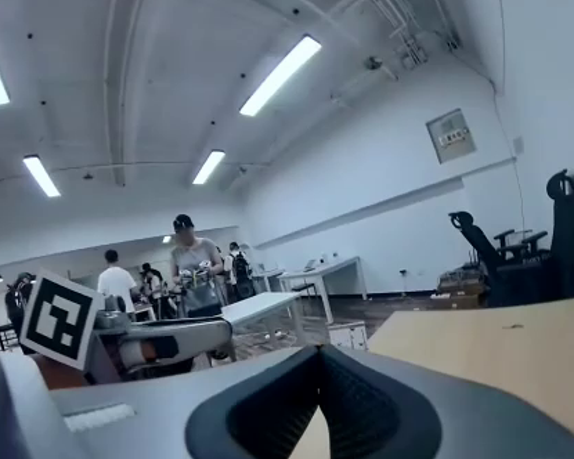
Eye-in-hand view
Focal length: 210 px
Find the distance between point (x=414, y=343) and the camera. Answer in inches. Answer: 18.4 in
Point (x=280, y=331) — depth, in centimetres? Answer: 270.0 cm
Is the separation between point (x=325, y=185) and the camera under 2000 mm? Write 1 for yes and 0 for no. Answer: 0
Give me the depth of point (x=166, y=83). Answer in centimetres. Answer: 220.0 cm
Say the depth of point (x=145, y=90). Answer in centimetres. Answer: 218.1 cm
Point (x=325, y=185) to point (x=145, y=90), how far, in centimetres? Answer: 293.6 cm
